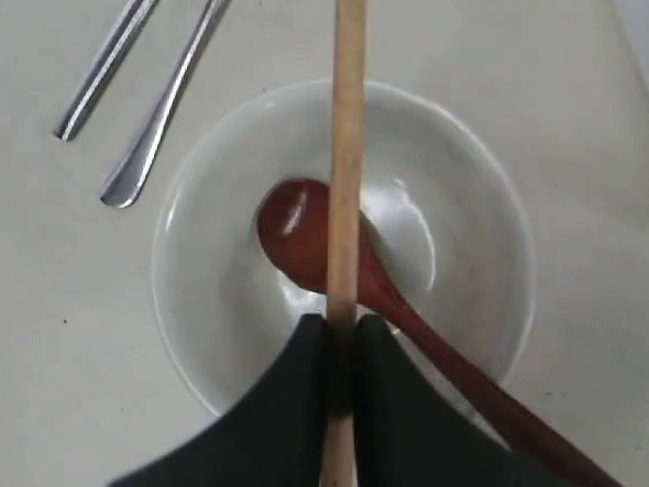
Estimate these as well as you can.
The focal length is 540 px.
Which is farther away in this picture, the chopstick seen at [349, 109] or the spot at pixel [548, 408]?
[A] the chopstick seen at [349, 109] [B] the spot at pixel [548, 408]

B

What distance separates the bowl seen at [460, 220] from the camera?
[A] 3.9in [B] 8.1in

B

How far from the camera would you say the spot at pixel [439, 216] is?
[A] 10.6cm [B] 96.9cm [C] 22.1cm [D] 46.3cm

C

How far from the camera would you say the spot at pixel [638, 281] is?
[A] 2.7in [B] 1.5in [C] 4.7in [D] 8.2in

D

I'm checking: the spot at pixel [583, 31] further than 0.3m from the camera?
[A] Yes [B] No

B

